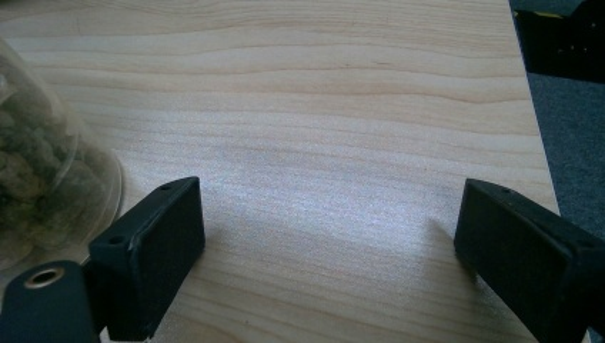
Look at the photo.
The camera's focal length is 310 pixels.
Question: what's the real distance point x=353, y=306 to point x=263, y=273
Reply in plain English.
Answer: About 29 mm.

Question: how far away is point x=557, y=140 from the camera in this shot
Reply in plain English.
Answer: It's 950 mm away.

Question: Depth-wise, point x=336, y=36 or point x=244, y=185: which comes first? Reply in plain English.
Answer: The nearer one is point x=244, y=185.

Question: How far are point x=336, y=36 and point x=557, y=140 from each other? Reply in plain English.
Answer: That's roughly 1112 mm.

Question: does point x=353, y=306 sit further than 60 mm away from the lens
Write 1 for yes and 0 for no.
Answer: 1

